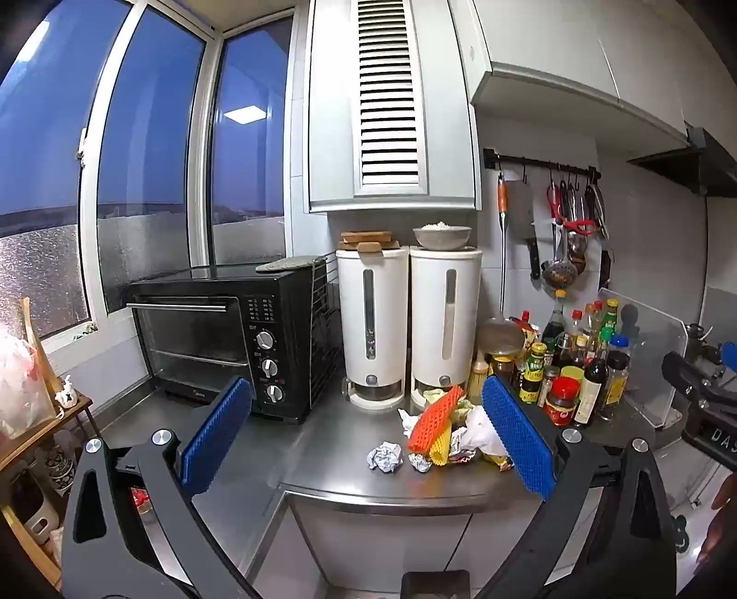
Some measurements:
straight-line distance the surface at (277,453) to the surface at (410,200):
25 inches.
depth to the surface at (291,425):
24 inches.
further back: the surface at (277,453) or the surface at (410,200):
The surface at (410,200).
closer one (the surface at (172,202), the surface at (352,120)):
The surface at (352,120).
the surface at (291,231) distance to camera:
36 inches.
the surface at (172,202) / the surface at (352,120) distance:
28 inches.
the surface at (193,209) depth:
36 inches.
